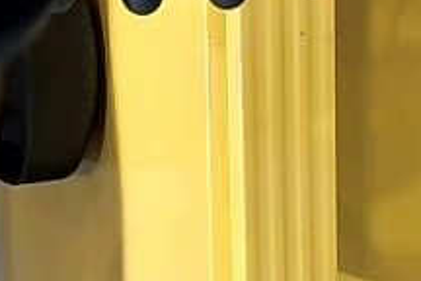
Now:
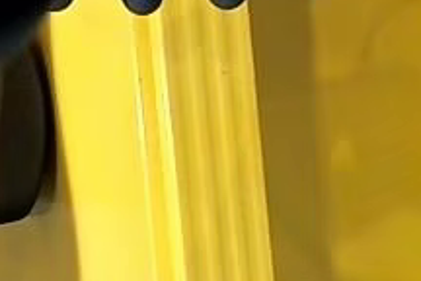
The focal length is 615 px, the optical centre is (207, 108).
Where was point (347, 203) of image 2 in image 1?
[390, 183]
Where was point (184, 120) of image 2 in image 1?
[255, 85]
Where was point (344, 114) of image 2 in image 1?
[395, 89]
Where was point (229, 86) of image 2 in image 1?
[306, 51]
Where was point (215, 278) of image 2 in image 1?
[276, 261]
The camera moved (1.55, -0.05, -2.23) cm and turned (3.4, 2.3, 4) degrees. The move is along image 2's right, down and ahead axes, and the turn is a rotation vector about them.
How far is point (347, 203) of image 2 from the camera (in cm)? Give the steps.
Same point in image 1: (390, 183)
Lens distortion: small
Corrected for the turn = (390, 183) rotated by (-3.4, -2.3, -4) degrees = (371, 207)
Parallax in x = 371 − 347 = 24 px
Pixels from centre = 371 − 207 = 164 px
Depth = (focal length × move right − pixels from centre × move ahead) / parallax = (615 × 1.55 − 164 × (-2.23)) / 24 = (953.25 − (-365.72)) / 24 = 1318.97 / 24 = 55.0 cm
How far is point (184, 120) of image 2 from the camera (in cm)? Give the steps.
Same point in image 1: (255, 85)
Lens distortion: small
Corrected for the turn = (255, 85) rotated by (-3.4, -2.3, -4) degrees = (230, 119)
Parallax in x = 230 − 184 = 46 px
Pixels from centre = 230 − 207 = 23 px
Depth = (focal length × move right − pixels from centre × move ahead) / parallax = (615 × 1.55 − 23 × (-2.23)) / 46 = (953.25 − (-51.29)) / 46 = 1004.54 / 46 = 21.8 cm
